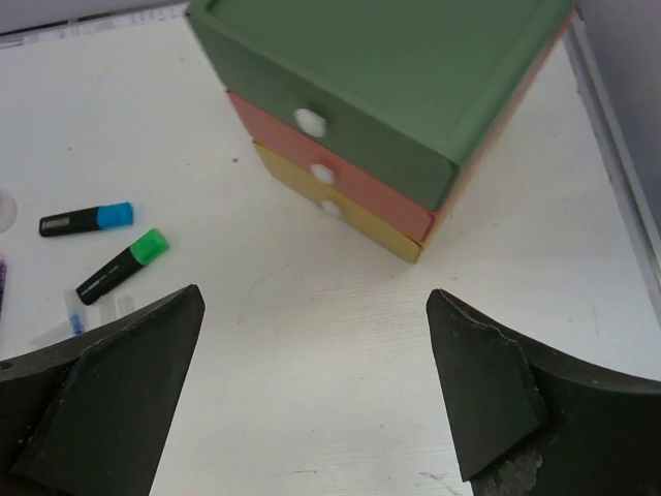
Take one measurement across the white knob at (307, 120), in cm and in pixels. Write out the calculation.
Physical size ~ 2.2 cm
Opposite edges: (295, 113), (326, 132)
Size in pixels = sqrt((326 - 295)**2 + (132 - 113)**2) = 36 px
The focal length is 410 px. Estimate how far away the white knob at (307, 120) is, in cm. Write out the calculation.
Distance = focal length * physical size / size in pixels = 410 * 2.2 / 36 = 25.1 cm
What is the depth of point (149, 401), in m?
0.11
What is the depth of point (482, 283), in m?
0.40
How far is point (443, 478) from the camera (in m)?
0.35
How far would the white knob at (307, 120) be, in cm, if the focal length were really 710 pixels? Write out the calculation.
Distance = focal length * physical size / size in pixels = 710 * 2.2 / 36 = 43.4 cm
